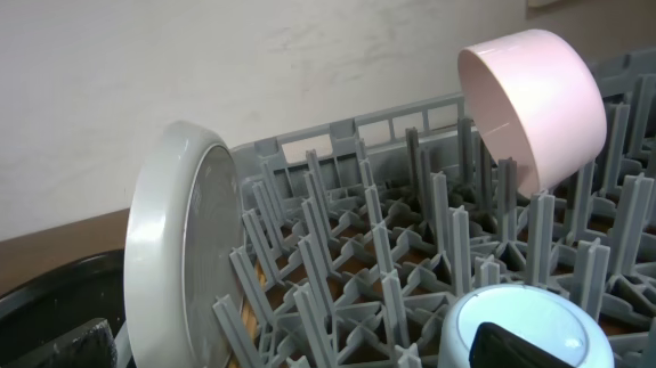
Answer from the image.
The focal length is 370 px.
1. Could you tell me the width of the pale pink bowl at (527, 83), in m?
Best guess: 0.09 metres.
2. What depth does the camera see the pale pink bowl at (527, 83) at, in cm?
It's about 22 centimetres away.
